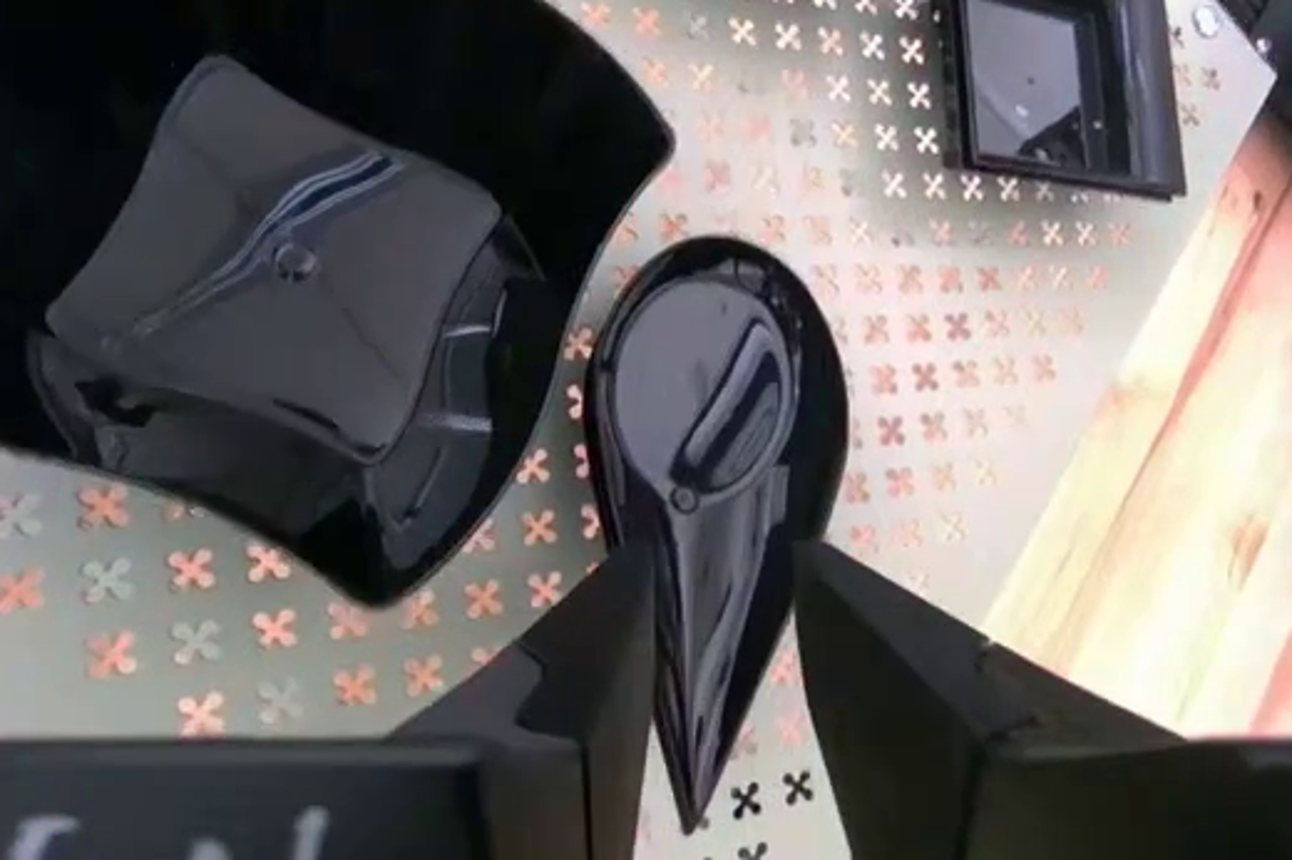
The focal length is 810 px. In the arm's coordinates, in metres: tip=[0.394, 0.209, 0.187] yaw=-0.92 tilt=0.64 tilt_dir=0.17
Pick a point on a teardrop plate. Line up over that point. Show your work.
Teardrop plate: pixel (714, 451)
Going straight down, the gripper lands at: (675, 591)
Error right in the image: about 0.008 m
Error up in the image: about 0.024 m
Image right, in the arm's axes = (cos(yaw), sin(yaw)) = (cos(-0.92), sin(-0.92)) = (0.606, -0.796)
Image up, in the arm's axes = (-sin(yaw), cos(yaw)) = (0.796, 0.606)
Move = error right * image right + error up * image up = 0.008 * (0.606, -0.796) + 0.024 * (0.796, 0.606) = (0.024, 0.008) m
Goal = tip + move = (0.394, 0.209) + (0.024, 0.008) = (0.418, 0.217) m
Distance to move = sqrt(0.024^2 + 0.008^2) = 0.025 m
Lined up before the move (within 0.02 m)? 0.025 >= 0.02, so no
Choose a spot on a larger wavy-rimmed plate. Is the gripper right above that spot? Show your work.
Larger wavy-rimmed plate: pixel (232, 267)
Going straight down, the gripper lands at: (675, 591)
Error right in the image: about -0.069 m
Error up in the image: about 0.046 m
Image right, in the arm's axes = (cos(yaw), sin(yaw)) = (cos(-0.92), sin(-0.92)) = (0.606, -0.796)
Image up, in the arm's axes = (-sin(yaw), cos(yaw)) = (0.796, 0.606)
Move = error right * image right + error up * image up = -0.069 * (0.606, -0.796) + 0.046 * (0.796, 0.606) = (-0.005, 0.083) m
Goal = tip + move = (0.394, 0.209) + (-0.005, 0.083) = (0.389, 0.292) m
Distance to move = sqrt((-0.005)^2 + 0.083^2) = 0.083 m
Lined up (within 0.02 m)? 0.083 >= 0.02, so no
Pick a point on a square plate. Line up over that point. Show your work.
Square plate: pixel (1067, 78)
Going straight down, the gripper lands at: (675, 591)
Error right in the image: about 0.099 m
Error up in the image: about 0.119 m
Image right, in the arm's axes = (cos(yaw), sin(yaw)) = (cos(-0.92), sin(-0.92)) = (0.606, -0.796)
Image up, in the arm's axes = (-sin(yaw), cos(yaw)) = (0.796, 0.606)
Move = error right * image right + error up * image up = 0.099 * (0.606, -0.796) + 0.119 * (0.796, 0.606) = (0.155, -0.007) m
Goal = tip + move = (0.394, 0.209) + (0.155, -0.007) = (0.549, 0.202) m
Distance to move = sqrt(0.155^2 + (-0.007)^2) = 0.155 m
Lined up before the move (within 0.02 m)? 0.155 >= 0.02, so no
